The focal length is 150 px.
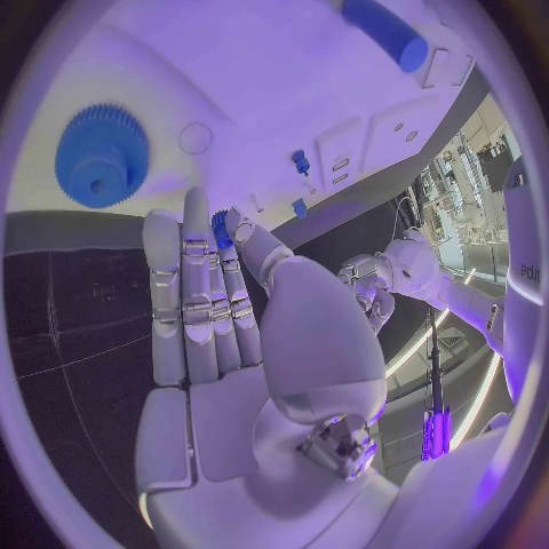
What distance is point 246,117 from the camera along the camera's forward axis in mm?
79

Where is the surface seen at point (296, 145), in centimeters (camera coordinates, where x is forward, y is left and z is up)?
(12.5, -2.6, 9.7)

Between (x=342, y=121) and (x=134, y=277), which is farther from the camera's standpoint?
(x=134, y=277)

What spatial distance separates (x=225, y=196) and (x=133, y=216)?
0.10 meters

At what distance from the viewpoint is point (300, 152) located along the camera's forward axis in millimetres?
132

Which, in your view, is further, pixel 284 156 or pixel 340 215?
pixel 340 215

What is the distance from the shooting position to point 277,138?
0.11 meters

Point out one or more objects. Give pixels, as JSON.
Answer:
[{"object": "blue gear", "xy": [101, 154]}]

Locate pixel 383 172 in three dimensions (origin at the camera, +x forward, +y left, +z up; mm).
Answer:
(232, -229, 164)

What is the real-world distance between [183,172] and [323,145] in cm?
12.8

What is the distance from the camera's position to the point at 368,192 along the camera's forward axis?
335mm

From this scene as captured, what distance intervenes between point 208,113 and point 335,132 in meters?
0.11

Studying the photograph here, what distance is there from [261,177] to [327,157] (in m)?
0.08

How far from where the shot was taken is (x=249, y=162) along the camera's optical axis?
0.413 feet

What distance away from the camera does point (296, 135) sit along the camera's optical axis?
113 millimetres

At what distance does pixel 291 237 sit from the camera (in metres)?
0.47

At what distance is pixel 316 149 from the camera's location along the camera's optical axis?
13.7 cm

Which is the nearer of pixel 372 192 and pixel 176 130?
pixel 176 130
